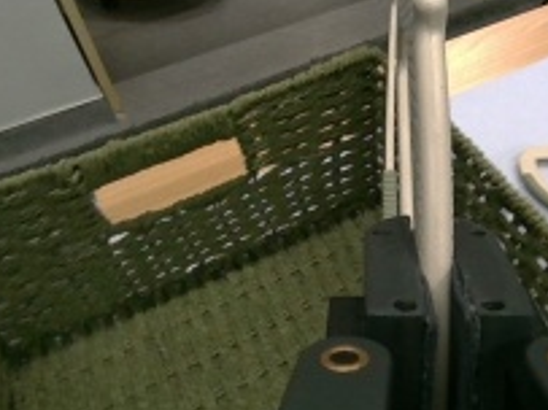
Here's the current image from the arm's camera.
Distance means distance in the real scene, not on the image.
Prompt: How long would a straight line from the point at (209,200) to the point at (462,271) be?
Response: Going straight from the point at (209,200) to the point at (462,271) covers 27.1 cm.

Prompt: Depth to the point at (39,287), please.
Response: The range from the camera to the point at (39,287) is 34.2 cm.

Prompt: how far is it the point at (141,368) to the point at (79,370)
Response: Measured in 3D, the distance from the point at (141,368) to the point at (79,370) is 3.7 cm.

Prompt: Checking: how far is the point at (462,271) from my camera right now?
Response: Looking through the camera, the point at (462,271) is about 8.5 cm away.

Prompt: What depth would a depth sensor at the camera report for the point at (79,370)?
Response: Seen from the camera, the point at (79,370) lies at a depth of 35.4 cm.

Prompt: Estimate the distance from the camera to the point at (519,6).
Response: The distance between the lens and the point at (519,6) is 165.5 cm.

